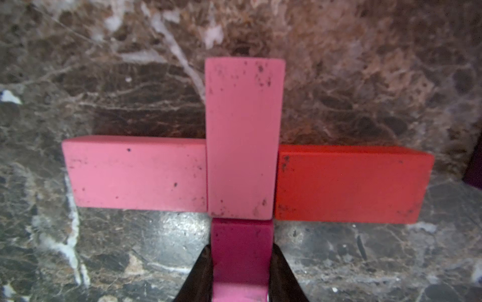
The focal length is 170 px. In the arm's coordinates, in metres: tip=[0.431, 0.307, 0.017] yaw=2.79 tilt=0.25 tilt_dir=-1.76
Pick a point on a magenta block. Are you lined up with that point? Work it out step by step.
Magenta block: pixel (241, 235)
Where the gripper would land: (239, 251)
Gap right in the image ≈ 0.002 m
Gap up in the image ≈ 0.019 m
Image right, in the arm's axes = (cos(yaw), sin(yaw)) = (cos(2.79), sin(2.79)) = (-0.939, 0.344)
Image up, in the arm's axes = (-sin(yaw), cos(yaw)) = (-0.344, -0.939)
Move = gap right × image right + gap up × image up = 0.002 × (-0.939, 0.344) + 0.019 × (-0.344, -0.939) = (-0.008, -0.017) m
Goal = tip + move = (0.431, 0.307) + (-0.008, -0.017) = (0.423, 0.290) m
Length of the move = √((-0.008)² + (-0.017)²) = 0.019 m
Lined up (within 0.02 m)? 0.019 < 0.02, so yes
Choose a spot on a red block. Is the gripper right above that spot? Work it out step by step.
Red block: pixel (349, 183)
Where the gripper would land: (239, 251)
Gap right in the image ≈ 0.045 m
Gap up in the image ≈ 0.044 m
Image right, in the arm's axes = (cos(yaw), sin(yaw)) = (cos(2.79), sin(2.79)) = (-0.939, 0.344)
Image up, in the arm's axes = (-sin(yaw), cos(yaw)) = (-0.344, -0.939)
Move = gap right × image right + gap up × image up = 0.045 × (-0.939, 0.344) + 0.044 × (-0.344, -0.939) = (-0.057, -0.026) m
Goal = tip + move = (0.431, 0.307) + (-0.057, -0.026) = (0.374, 0.281) m
Length of the move = √((-0.057)² + (-0.026)²) = 0.063 m
Lined up (within 0.02 m)? 0.063 ≥ 0.02, so no
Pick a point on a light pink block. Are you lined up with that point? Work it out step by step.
Light pink block: pixel (244, 138)
Where the gripper would land: (239, 251)
Gap right in the image ≈ 0.002 m
Gap up in the image ≈ 0.061 m
Image right, in the arm's axes = (cos(yaw), sin(yaw)) = (cos(2.79), sin(2.79)) = (-0.939, 0.344)
Image up, in the arm's axes = (-sin(yaw), cos(yaw)) = (-0.344, -0.939)
Move = gap right × image right + gap up × image up = 0.002 × (-0.939, 0.344) + 0.061 × (-0.344, -0.939) = (-0.023, -0.057) m
Goal = tip + move = (0.431, 0.307) + (-0.023, -0.057) = (0.408, 0.250) m
Length of the move = √((-0.023)² + (-0.057)²) = 0.061 m
Lined up (within 0.02 m)? 0.061 ≥ 0.02, so no
